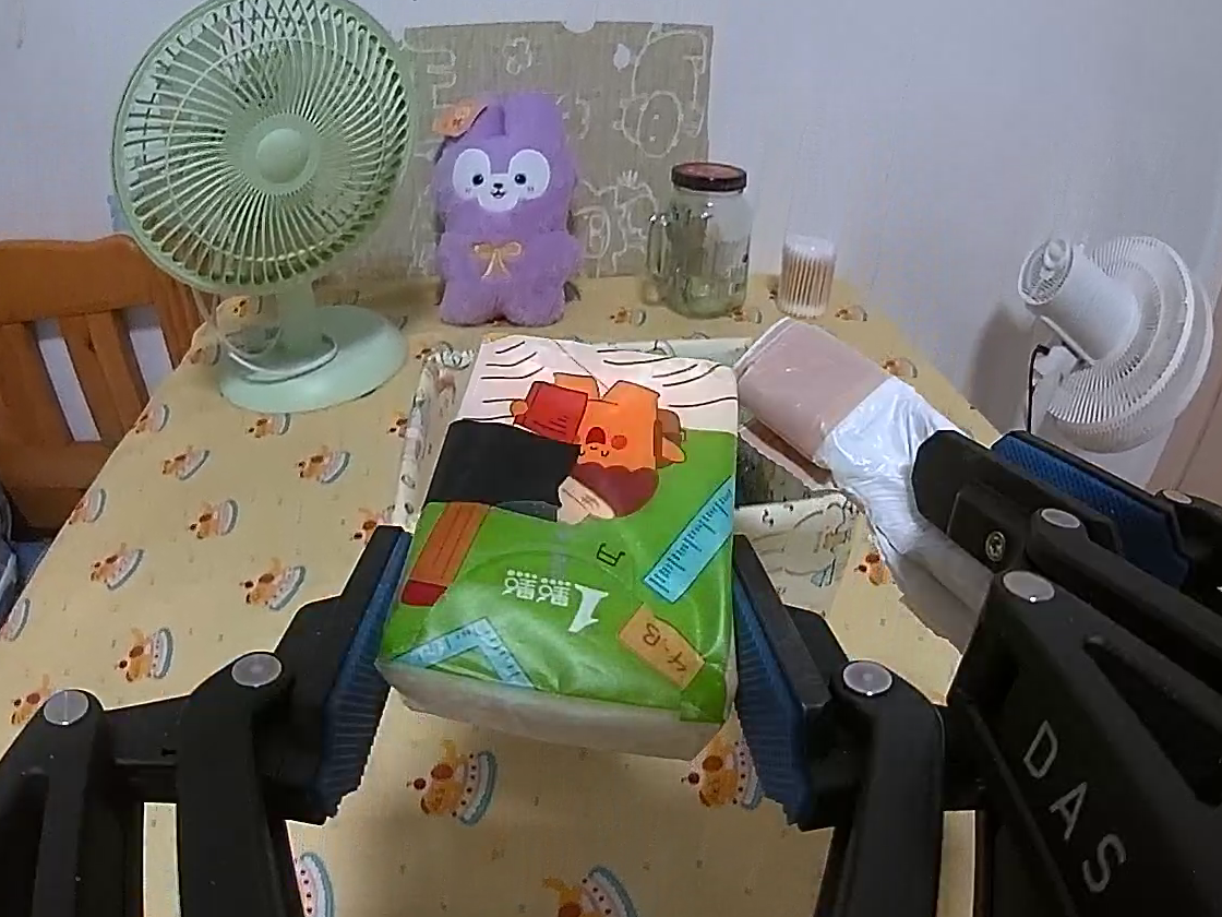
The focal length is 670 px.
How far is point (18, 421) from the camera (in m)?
0.73
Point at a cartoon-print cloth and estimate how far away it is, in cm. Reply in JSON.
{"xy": [491, 879], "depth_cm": 20.6}
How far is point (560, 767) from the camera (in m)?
0.25
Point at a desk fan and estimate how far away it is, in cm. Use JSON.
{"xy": [266, 120], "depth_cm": 37.1}
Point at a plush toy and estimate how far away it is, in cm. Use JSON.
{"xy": [503, 179], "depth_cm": 60.1}
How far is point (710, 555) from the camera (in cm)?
10.6
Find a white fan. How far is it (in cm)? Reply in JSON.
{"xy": [1127, 308], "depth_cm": 59.3}
